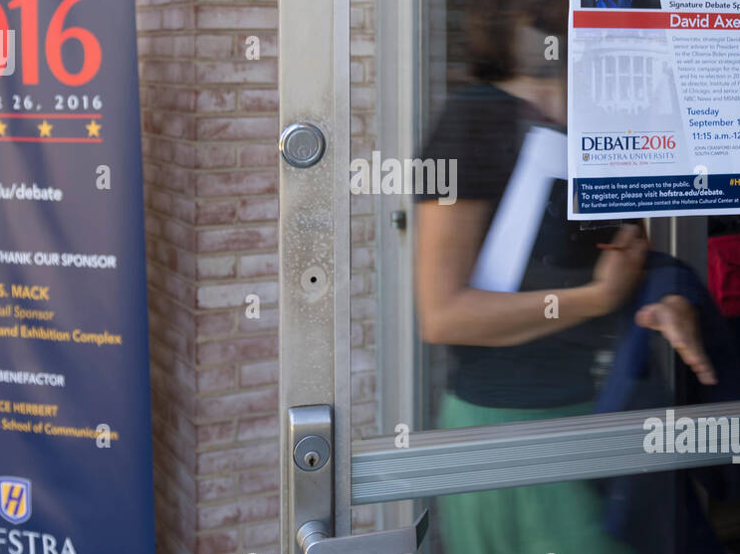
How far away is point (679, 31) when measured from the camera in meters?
1.52

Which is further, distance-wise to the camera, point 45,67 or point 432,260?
point 45,67

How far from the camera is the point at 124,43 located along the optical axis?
2.88 meters

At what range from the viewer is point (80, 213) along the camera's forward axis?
295cm

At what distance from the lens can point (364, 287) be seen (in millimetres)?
1463

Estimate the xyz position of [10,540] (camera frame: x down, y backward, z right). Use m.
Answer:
(0.70, -3.07, -0.95)

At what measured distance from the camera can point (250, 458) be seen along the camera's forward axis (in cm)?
320

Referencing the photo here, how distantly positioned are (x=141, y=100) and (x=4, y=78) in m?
0.59

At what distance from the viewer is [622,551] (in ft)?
5.41

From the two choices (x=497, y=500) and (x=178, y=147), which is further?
(x=178, y=147)

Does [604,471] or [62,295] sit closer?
[604,471]

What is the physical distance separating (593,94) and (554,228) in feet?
0.62

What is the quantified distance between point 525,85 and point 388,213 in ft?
0.84

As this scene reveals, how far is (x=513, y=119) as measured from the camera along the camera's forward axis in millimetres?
1512

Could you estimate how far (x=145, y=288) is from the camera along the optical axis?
2.90m

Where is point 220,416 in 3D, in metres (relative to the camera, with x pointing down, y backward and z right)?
(0.38, -3.15, -0.41)

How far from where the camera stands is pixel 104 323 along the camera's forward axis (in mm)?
2952

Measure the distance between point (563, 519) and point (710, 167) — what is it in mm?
533

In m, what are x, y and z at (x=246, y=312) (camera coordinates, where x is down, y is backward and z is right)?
(0.10, -3.15, -0.34)

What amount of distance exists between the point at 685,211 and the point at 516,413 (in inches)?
14.5

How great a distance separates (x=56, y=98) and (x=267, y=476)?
3.90ft
